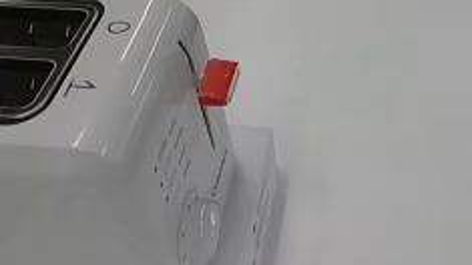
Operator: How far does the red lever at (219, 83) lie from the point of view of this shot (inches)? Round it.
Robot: 15 in
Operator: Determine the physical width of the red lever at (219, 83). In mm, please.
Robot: 19 mm
